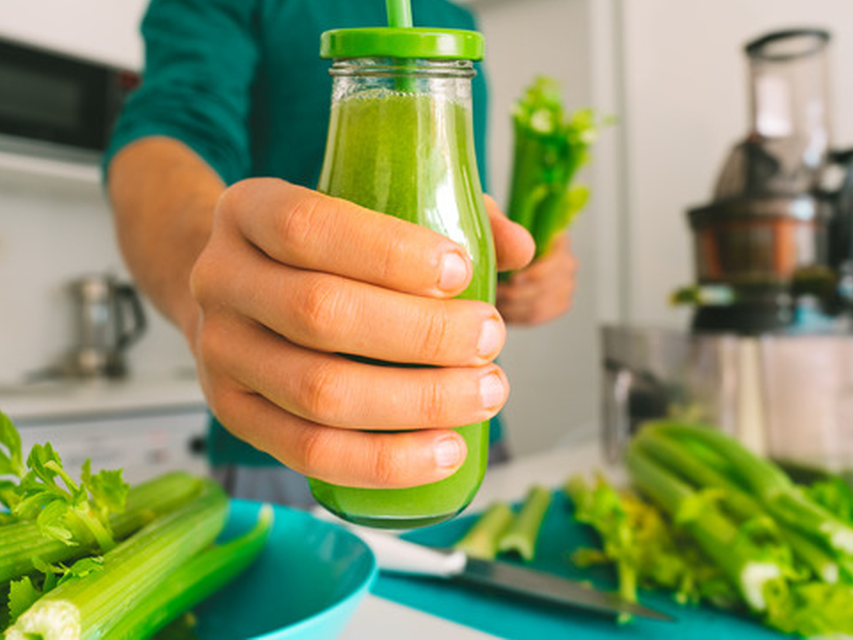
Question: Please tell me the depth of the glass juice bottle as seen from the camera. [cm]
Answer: The z-distance from the camera to the glass juice bottle is 30.2 cm.

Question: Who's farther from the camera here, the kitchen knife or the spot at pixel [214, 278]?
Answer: Between the spot at pixel [214, 278] and the kitchen knife, the one that lies farther from the camera is the kitchen knife.

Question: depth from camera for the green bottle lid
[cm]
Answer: From the viewpoint of this photo, the green bottle lid is 28.5 cm away.

